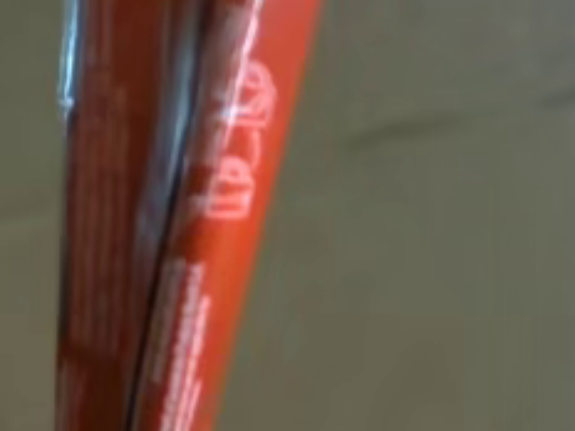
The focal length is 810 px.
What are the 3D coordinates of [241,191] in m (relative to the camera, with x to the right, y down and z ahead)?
(-0.005, -0.002, 0.080)

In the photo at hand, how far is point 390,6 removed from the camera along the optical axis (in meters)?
0.235

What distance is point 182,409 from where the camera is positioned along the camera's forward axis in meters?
0.081

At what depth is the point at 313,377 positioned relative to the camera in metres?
0.294

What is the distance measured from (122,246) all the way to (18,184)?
217 mm

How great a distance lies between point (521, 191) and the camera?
0.251 meters

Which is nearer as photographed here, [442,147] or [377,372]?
[442,147]

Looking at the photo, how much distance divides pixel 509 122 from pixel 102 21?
18.2 centimetres

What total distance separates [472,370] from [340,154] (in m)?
0.087

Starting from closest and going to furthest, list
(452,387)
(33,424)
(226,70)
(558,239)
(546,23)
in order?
(226,70), (546,23), (558,239), (452,387), (33,424)

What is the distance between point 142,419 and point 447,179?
0.187 m

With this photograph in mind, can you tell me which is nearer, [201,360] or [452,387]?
[201,360]

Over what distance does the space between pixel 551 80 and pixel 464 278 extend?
0.065m

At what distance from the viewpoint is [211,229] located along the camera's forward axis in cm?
7.9

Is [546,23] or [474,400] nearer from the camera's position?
[546,23]

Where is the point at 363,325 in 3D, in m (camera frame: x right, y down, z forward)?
(0.024, 0.038, 0.281)

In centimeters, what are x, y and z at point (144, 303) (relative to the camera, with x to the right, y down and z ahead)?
(-1.4, 0.9, 8.0)

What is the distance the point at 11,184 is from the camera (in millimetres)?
282

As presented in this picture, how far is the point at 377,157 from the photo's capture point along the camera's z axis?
0.254m

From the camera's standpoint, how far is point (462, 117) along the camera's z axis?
0.245 m

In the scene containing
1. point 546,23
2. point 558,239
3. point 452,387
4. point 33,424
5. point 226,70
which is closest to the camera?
point 226,70

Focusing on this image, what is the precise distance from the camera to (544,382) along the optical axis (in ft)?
0.911
